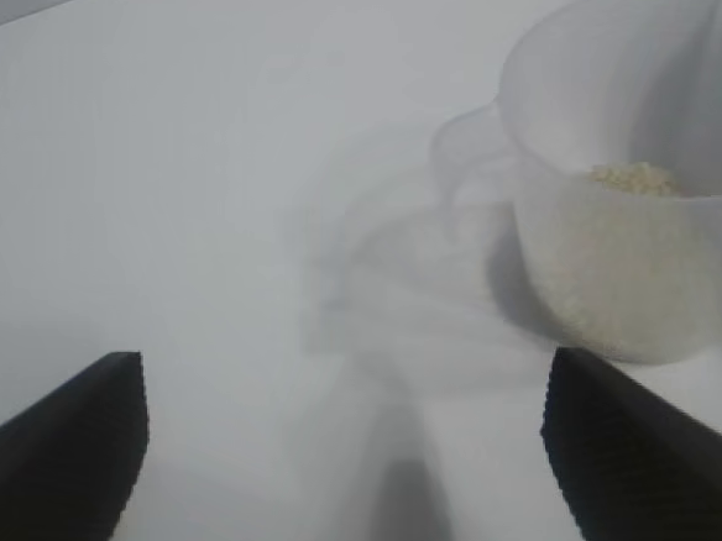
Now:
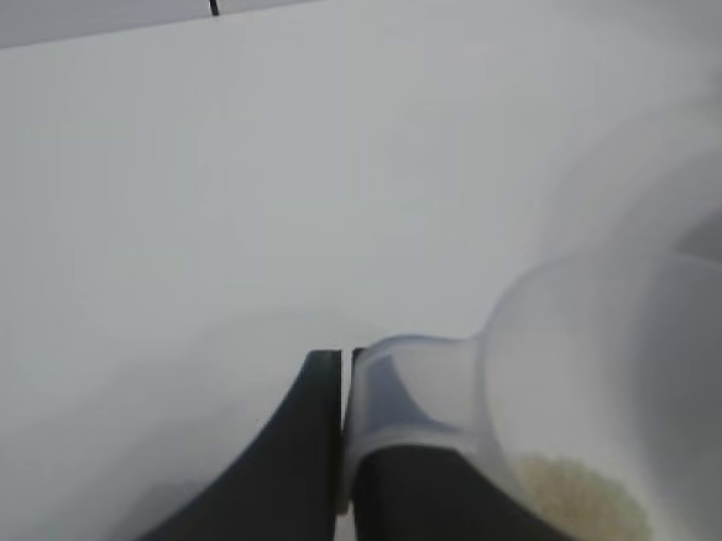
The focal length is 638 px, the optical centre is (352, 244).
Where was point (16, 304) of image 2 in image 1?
[143, 169]
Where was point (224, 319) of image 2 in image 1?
[294, 159]
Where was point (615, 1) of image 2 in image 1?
out of view
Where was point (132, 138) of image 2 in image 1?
[212, 39]
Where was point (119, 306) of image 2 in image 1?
[216, 161]
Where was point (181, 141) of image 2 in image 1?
[249, 35]
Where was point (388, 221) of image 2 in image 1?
[422, 69]
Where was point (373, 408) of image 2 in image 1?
on the gripper
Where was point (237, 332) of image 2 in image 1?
[305, 167]
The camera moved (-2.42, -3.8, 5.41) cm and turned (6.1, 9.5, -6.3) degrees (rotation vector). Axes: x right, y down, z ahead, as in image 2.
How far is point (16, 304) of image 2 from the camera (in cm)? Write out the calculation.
Same point in image 1: (143, 169)
Lens distortion: small
Without the rotation = (143, 169) rotated by (-6.1, -9.5, 6.3) degrees = (27, 205)
Shift in y = 205 - 304 = -99 px
Pixels from centre = 205 - 244 = -39 px
Depth = (focal length * move down - pixels from centre * move ahead) / shift = (638 * (-3.8) - (-39) * 5.41) / (-99) = (-2424.4 - (-210.99)) / (-99) = -2213.41 / (-99) = 22.4 cm
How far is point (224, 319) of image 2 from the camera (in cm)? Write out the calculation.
Same point in image 1: (294, 159)
Lens distortion: small
Without the rotation = (294, 159) rotated by (-6.1, -9.5, 6.3) degrees = (192, 214)
Shift in y = 214 - 319 = -105 px
Pixels from centre = 214 - 244 = -30 px
Depth = (focal length * move down - pixels from centre * move ahead) / shift = (638 * (-3.8) - (-30) * 5.41) / (-105) = (-2424.4 - (-162.3)) / (-105) = -2262.1 / (-105) = 21.5 cm
